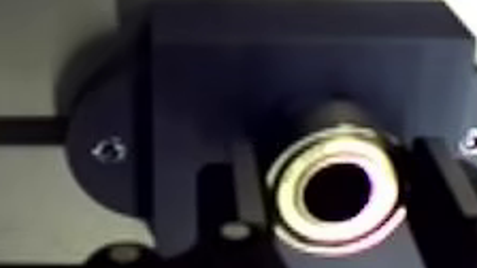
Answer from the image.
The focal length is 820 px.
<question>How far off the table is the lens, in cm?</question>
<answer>approximately 18.5 centimeters</answer>
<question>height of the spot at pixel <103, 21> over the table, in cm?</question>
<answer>approximately 0.0 centimeters</answer>
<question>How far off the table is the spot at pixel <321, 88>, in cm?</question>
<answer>approximately 2.6 centimeters</answer>
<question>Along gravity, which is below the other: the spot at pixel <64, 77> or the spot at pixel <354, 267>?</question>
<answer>the spot at pixel <64, 77></answer>
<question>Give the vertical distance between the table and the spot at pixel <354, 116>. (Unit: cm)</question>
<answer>approximately 3.2 centimeters</answer>
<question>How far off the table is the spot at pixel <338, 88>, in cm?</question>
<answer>approximately 2.6 centimeters</answer>
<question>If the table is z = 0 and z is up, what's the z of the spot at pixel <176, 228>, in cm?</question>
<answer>approximately 2.7 centimeters</answer>
